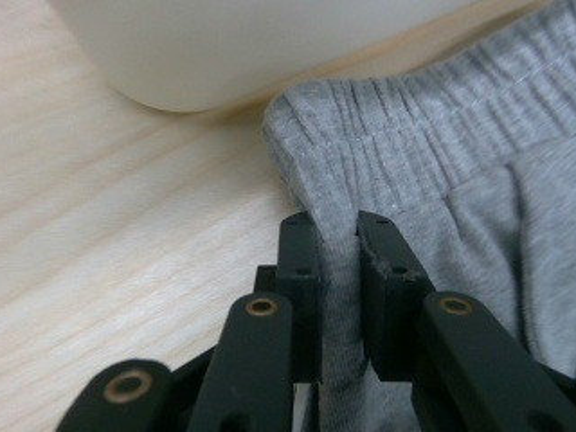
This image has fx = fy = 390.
[request] what is distance of point column 314, row 225 to the camera
Options: 96mm | 22mm | 46mm | 202mm
[reply] 96mm
[request] Is point column 486, row 22 further back in the scene than point column 405, row 215?
Options: No | Yes
[reply] Yes
[request] Quick one: depth of point column 63, row 306?
Options: 120mm | 247mm | 508mm
[reply] 120mm
[request] Less than 100mm between the lens and point column 308, row 337?
Options: No | Yes
[reply] Yes
[request] Estimate depth: point column 508, row 200.
Options: 81mm | 119mm
[reply] 119mm
